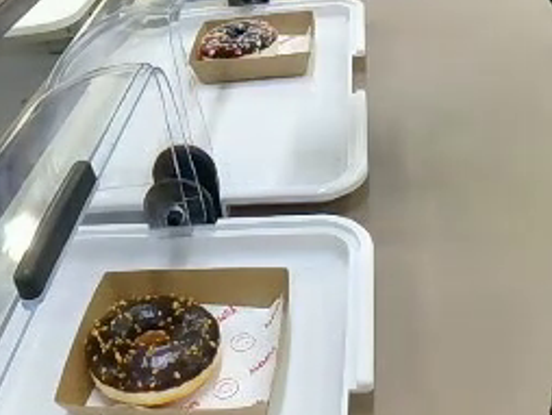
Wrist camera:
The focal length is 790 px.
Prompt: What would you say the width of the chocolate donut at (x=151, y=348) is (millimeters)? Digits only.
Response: 90

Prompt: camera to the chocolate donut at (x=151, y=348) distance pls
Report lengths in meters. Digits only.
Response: 0.519

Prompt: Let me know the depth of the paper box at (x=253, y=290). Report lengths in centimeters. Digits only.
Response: 57.1

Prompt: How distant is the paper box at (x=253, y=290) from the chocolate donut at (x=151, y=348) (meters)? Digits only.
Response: 0.092

